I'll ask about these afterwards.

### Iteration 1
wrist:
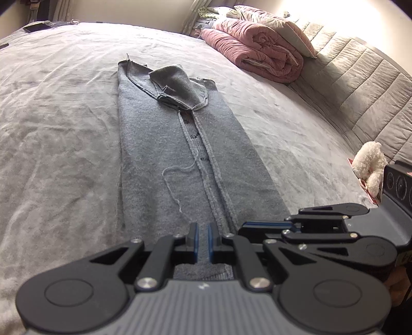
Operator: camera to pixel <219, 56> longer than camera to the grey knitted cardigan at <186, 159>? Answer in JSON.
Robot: {"estimate": true}

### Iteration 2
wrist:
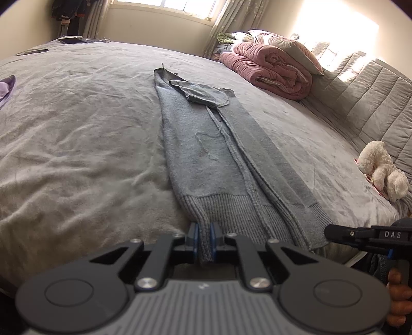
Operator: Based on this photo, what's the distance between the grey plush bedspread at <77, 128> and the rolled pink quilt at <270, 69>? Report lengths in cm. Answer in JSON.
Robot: {"estimate_cm": 120.9}
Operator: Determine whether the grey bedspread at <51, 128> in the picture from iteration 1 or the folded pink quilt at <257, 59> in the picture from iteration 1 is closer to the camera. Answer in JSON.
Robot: {"estimate": "grey bedspread"}
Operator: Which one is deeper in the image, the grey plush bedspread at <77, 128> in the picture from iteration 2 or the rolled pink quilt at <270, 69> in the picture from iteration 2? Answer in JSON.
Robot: {"estimate": "rolled pink quilt"}
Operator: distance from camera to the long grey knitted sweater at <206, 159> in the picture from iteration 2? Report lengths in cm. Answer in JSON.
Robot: {"estimate_cm": 24.1}
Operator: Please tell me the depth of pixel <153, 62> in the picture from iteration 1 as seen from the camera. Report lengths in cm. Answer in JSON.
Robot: {"estimate_cm": 50.0}
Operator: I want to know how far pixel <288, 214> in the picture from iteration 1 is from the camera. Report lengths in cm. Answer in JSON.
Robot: {"estimate_cm": 25.8}
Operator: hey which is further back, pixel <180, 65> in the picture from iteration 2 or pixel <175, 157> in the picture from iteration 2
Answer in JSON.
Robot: {"estimate": "pixel <180, 65> in the picture from iteration 2"}
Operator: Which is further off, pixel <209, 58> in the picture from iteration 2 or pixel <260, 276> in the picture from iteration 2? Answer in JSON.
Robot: {"estimate": "pixel <209, 58> in the picture from iteration 2"}
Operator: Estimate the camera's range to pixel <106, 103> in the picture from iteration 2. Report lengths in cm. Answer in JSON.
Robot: {"estimate_cm": 29.1}
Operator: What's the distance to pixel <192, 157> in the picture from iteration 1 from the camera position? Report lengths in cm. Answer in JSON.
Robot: {"estimate_cm": 25.7}
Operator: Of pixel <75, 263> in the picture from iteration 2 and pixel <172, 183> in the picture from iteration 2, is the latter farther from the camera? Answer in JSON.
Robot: {"estimate": true}
